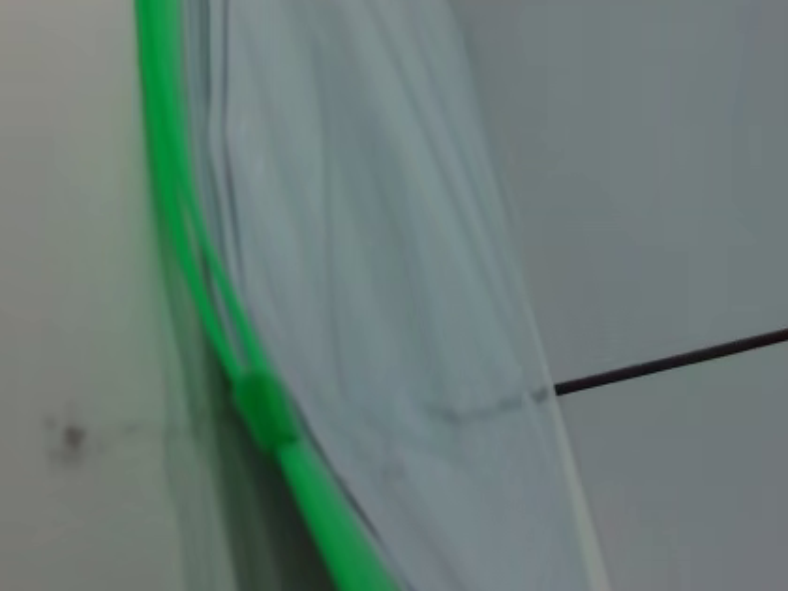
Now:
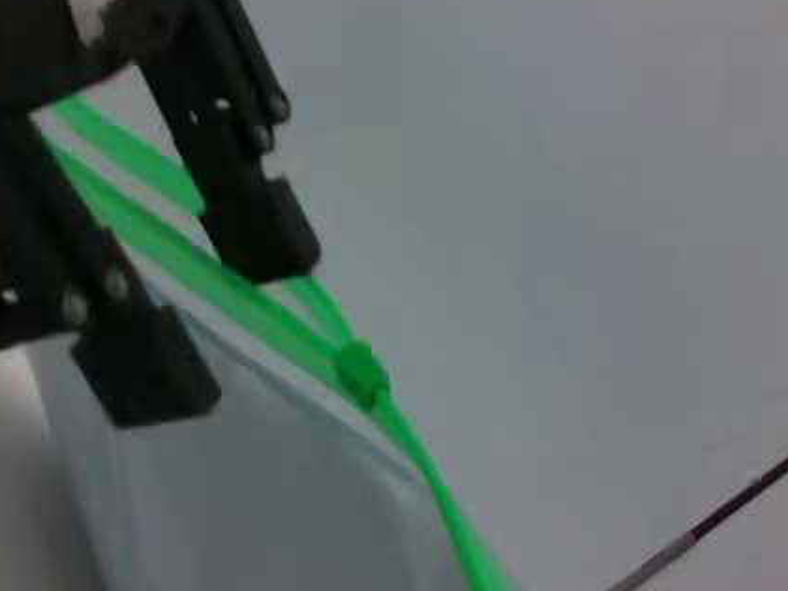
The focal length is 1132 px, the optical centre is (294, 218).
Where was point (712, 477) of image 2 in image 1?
out of view
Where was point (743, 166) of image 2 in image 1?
out of view
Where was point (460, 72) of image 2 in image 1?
out of view
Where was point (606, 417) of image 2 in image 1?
out of view
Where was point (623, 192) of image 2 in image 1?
out of view
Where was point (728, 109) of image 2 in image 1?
out of view
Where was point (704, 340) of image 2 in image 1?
out of view
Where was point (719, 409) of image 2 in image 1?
out of view
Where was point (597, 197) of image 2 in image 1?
out of view
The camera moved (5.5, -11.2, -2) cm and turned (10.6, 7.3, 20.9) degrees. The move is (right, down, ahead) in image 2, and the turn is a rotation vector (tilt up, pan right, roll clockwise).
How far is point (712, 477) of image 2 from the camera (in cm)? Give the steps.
Same point in image 1: out of view, so can't triangulate
Depth ~ 42.2 cm
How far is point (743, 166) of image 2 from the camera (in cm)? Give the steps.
Same point in image 1: out of view, so can't triangulate
Depth ~ 43.3 cm
